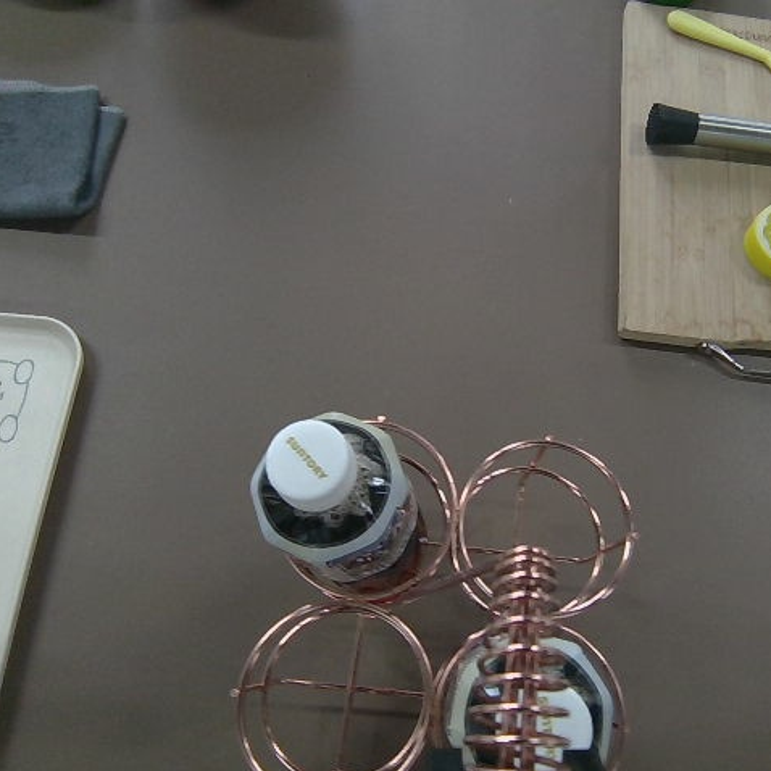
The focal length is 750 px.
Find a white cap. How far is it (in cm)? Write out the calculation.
Position in the image: (310, 460)
Opposite edges: (279, 432), (344, 497)
Apparent size = √((344 - 279)² + (497 - 432)²) = 92 px
True size ≈ 4.1 cm
Distance from the camera = focal length · true size / apparent size = 750 · 4.1 / 92 = 33.4 cm
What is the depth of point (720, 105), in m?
0.638
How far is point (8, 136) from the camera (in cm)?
57.0
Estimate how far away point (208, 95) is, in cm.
61.0
